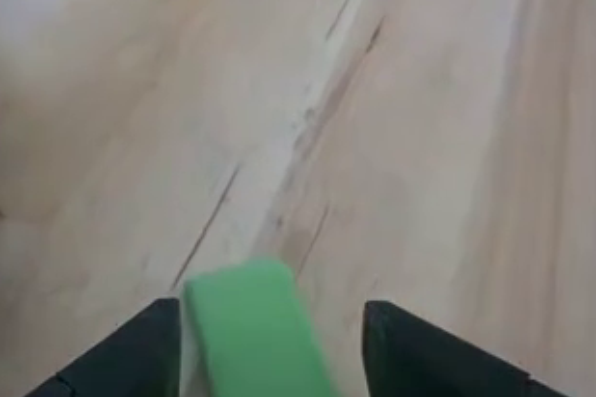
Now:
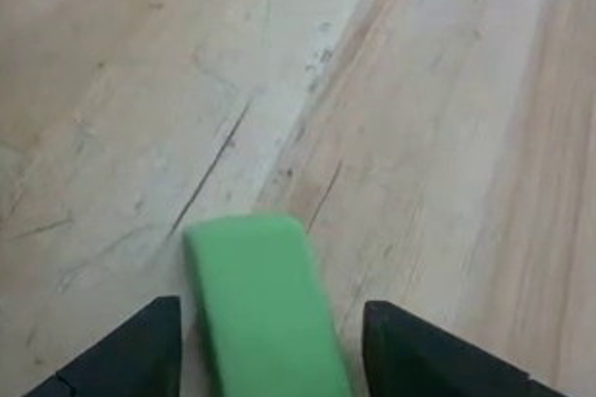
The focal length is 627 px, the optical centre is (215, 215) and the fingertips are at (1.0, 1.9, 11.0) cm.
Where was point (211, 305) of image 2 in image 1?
[210, 345]
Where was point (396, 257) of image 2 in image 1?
[383, 288]
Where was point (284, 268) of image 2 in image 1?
[275, 308]
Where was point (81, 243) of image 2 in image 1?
[95, 300]
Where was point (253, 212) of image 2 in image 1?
[249, 260]
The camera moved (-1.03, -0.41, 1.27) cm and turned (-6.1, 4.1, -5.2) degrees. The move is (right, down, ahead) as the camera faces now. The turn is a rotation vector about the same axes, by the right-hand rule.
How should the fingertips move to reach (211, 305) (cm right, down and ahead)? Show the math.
Match in image 1: (210, 345)
Lens distortion: small
Corrected for the turn = (210, 345) rotated by (6.1, -4.1, 5.2) degrees = (157, 274)
Shift in x = 157 − 211 = -54 px
Pixels from centre = 157 − 215 = -58 px
Depth = (focal length × move right − pixels from centre × move ahead) / shift = (627 × (-1.03) − (-58) × 1.27) / (-54) = (-645.81 − (-73.66)) / (-54) = -572.15 / (-54) = 10.6 cm
Right of the camera = (x − centre x) × depth / focal length = (211 − 215) × 10.6 / 627 = -0.1 cm
Down from the camera = (y − centre y) × depth / focal length = (305 − 215) × 10.6 / 627 = 1.5 cm
From the fingertips = (right, down, depth) − fingertips = (-0.1, 1.5, 10.6) − (1.0, 1.9, 11.0) = (-1.1, -0.4, -0.4) cm
Between the fingers? yes
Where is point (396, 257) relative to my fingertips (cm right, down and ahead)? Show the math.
Match in image 1: (383, 288)
Lens distortion: small
Corrected for the turn = (383, 288) rotated by (6.1, -4.1, 5.2) degrees = (331, 233)
Shift in x = 331 − 396 = -65 px
Pixels from centre = 331 − 215 = 116 px
Depth = (focal length × move right − pixels from centre × move ahead) / shift = (627 × (-1.03) − 116 × 1.27) / (-65) = (-645.81 − 147.32) / (-65) = -793.13 / (-65) = 12.2 cm
Right of the camera = (x − centre x) × depth / focal length = (396 − 215) × 12.2 / 627 = 3.5 cm
Down from the camera = (y − centre y) × depth / focal length = (257 − 215) × 12.2 / 627 = 0.8 cm
From the fingertips = (right, down, depth) − fingertips = (3.5, 0.8, 12.2) − (1.0, 1.9, 11.0) = (2.5, -1.1, 1.2) cm
Between the fingers? no
